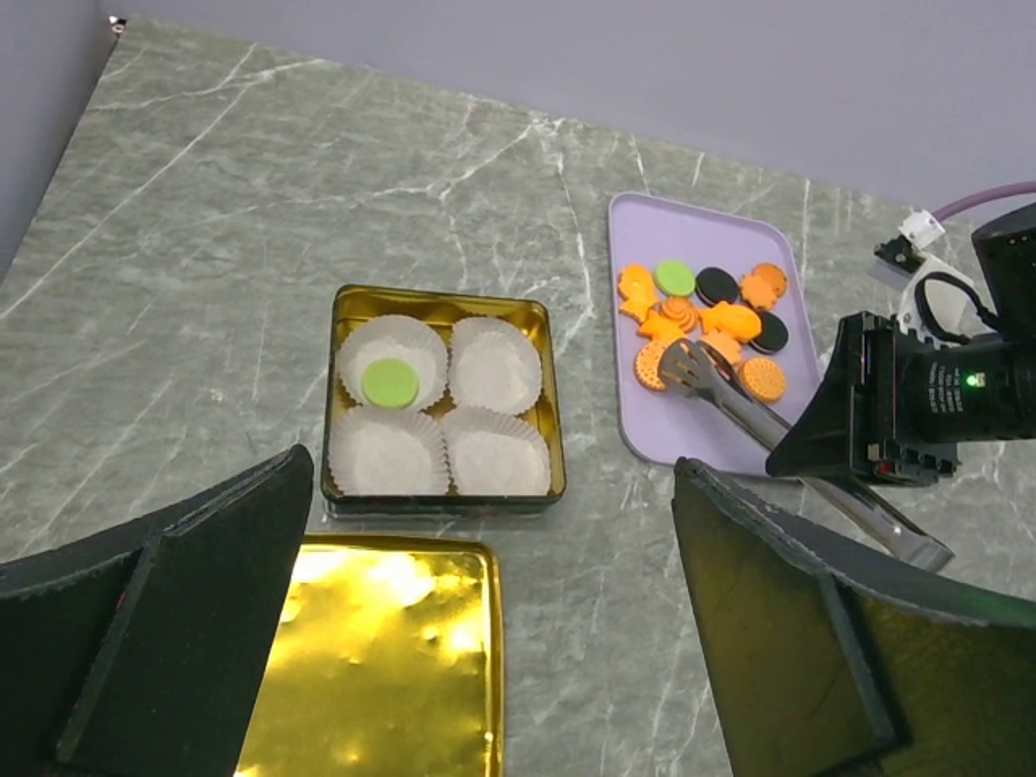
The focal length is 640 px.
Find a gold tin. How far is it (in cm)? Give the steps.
Position in the image: (358, 303)
Edges: (327, 401), (557, 401)
Apparent size = 557 - 327 = 230 px
True size ≈ 17.7 cm
Distance = focal length * true size / apparent size = 640 * 17.7 / 230 = 49.3 cm
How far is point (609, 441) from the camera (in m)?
0.548
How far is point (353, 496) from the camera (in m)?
0.424
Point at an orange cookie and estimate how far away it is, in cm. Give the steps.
Position in the image: (761, 373)
Edges: (746, 360), (781, 396)
Apparent size = sqrt((781 - 746)^2 + (396 - 360)^2) = 50 px
True size ≈ 4.7 cm
Distance = focal length * true size / apparent size = 640 * 4.7 / 50 = 60.2 cm
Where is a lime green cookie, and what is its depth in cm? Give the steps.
Position in the image: (390, 387)
Edges: (361, 383), (418, 383)
Apparent size = 418 - 361 = 57 px
True size ≈ 4.3 cm
Distance = focal length * true size / apparent size = 640 * 4.3 / 57 = 48.3 cm
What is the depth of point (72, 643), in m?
0.070
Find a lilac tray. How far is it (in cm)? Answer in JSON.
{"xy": [667, 428], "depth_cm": 56.6}
